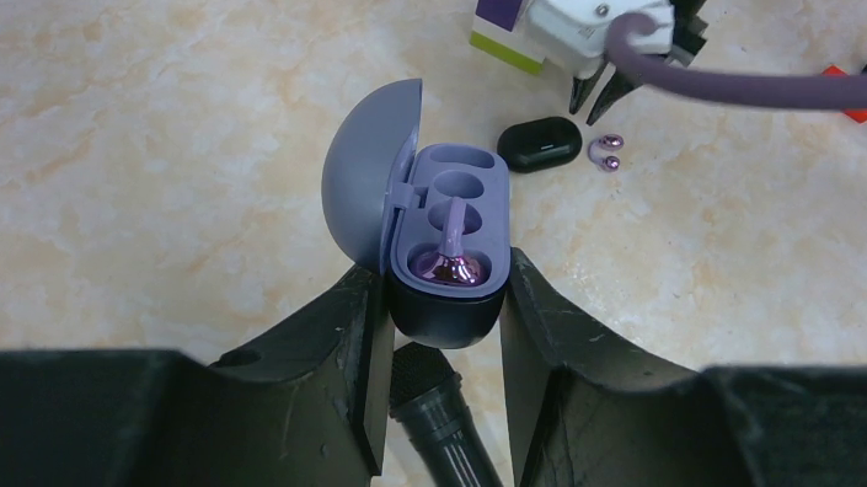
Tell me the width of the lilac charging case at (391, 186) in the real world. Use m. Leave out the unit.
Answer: 0.061
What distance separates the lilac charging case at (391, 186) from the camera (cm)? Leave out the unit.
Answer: 12.7
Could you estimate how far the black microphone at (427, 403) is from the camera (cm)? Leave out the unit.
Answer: 31.3
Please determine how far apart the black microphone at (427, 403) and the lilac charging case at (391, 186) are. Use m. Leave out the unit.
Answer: 0.225
